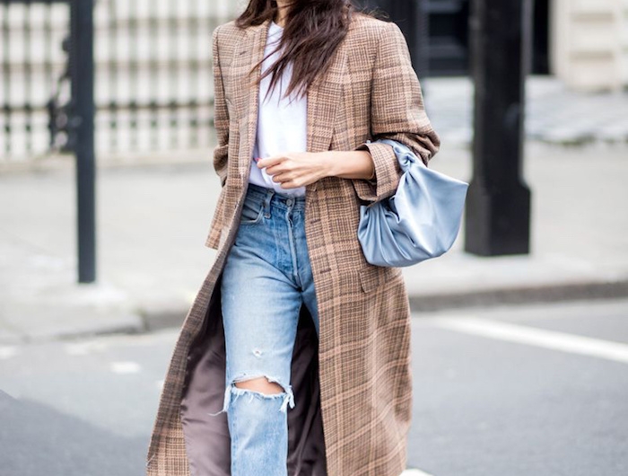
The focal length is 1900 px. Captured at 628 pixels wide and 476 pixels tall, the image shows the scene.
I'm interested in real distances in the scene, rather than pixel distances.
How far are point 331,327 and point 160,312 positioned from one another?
18.9 feet

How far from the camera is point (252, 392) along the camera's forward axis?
4.74 metres

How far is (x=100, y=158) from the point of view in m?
19.2

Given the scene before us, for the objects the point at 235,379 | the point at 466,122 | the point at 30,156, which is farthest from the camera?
the point at 466,122

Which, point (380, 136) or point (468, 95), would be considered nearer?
point (380, 136)

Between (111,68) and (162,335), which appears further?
(111,68)

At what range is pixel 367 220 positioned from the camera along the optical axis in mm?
4940

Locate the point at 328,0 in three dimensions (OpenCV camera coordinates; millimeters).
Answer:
(38, -612, 4904)

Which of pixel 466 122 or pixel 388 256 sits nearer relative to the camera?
pixel 388 256

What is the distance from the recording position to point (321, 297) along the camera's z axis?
4.85 m

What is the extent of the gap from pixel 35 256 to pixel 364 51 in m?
8.10

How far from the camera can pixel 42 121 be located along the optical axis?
22391 mm

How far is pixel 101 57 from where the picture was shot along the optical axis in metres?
22.5

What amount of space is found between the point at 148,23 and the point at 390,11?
9841 mm

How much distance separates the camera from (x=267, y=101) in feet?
15.9

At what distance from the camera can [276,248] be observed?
4.87 metres

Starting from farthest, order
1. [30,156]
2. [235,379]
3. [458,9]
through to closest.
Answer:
[458,9], [30,156], [235,379]

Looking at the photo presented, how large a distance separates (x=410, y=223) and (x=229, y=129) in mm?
702

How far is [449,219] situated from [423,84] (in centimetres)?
900

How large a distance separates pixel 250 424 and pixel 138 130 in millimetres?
16876

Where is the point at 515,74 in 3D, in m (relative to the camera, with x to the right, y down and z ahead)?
(1.31, -1.06, 12.38)

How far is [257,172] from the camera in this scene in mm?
4874

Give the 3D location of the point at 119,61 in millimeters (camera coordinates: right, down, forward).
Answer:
(-2317, -2103, 22679)
